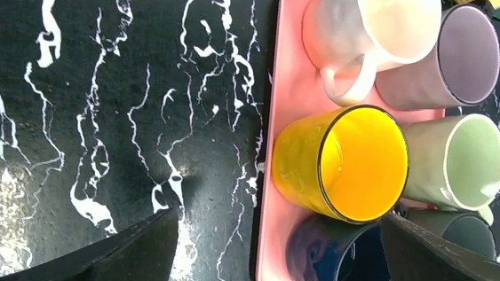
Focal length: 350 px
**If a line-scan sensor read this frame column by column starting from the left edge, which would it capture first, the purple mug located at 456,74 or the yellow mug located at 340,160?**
the yellow mug

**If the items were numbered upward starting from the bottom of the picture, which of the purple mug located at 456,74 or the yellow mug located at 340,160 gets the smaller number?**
the yellow mug

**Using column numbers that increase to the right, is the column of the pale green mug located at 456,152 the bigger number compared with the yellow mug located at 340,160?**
yes

